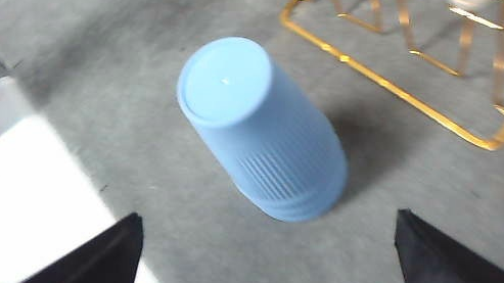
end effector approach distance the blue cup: 14.0 cm.
